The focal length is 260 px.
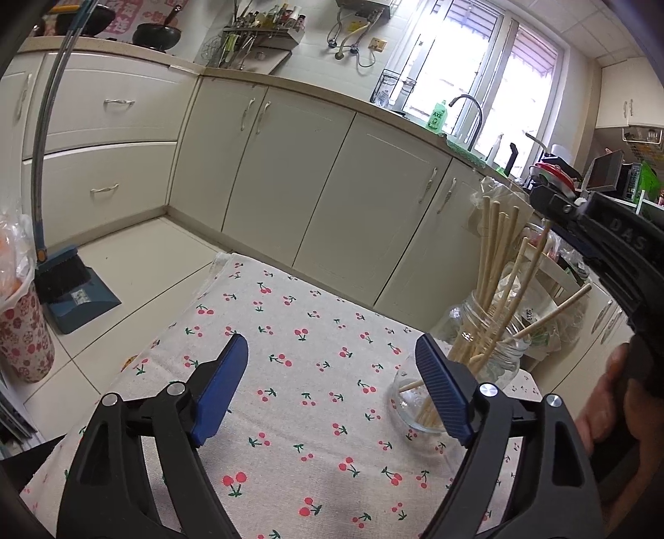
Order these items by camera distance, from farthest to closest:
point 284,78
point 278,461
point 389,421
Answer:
point 284,78
point 389,421
point 278,461

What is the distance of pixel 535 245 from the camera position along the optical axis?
2.062 feet

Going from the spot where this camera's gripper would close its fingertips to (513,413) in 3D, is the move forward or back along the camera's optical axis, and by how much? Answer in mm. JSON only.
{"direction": "back", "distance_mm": 75}

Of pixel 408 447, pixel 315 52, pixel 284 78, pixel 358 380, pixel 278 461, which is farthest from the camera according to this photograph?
pixel 315 52

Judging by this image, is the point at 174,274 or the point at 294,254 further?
the point at 294,254

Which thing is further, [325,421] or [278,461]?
[325,421]

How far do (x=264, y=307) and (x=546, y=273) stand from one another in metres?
0.870

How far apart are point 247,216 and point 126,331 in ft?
2.221

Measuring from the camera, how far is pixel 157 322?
64.1 centimetres

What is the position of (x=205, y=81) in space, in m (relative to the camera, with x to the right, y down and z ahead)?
(-0.566, -0.853, 0.821)

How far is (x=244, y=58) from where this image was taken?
3.524ft

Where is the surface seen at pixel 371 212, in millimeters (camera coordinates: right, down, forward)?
(151, -211, 913)

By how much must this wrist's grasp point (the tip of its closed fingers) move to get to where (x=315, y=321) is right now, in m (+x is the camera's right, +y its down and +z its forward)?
(-0.015, 0.019, 0.134)

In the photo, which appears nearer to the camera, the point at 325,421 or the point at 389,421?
the point at 325,421

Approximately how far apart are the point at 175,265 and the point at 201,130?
608 millimetres

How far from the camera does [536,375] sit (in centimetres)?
74.4

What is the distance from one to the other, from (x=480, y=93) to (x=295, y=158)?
4.221 feet

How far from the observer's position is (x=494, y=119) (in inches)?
45.10

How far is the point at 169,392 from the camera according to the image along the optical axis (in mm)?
64

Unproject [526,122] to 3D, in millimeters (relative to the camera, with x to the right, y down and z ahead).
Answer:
(1278, -966, 1084)

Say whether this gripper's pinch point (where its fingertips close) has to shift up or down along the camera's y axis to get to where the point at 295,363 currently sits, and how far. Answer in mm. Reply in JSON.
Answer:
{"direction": "down", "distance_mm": 44}

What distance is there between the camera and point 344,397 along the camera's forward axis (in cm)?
19.6

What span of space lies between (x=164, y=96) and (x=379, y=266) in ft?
3.794

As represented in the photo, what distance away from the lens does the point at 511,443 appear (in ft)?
0.618

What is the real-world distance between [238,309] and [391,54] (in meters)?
1.605

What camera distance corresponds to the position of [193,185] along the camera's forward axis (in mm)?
1034

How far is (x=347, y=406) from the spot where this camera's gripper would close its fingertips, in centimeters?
9.6
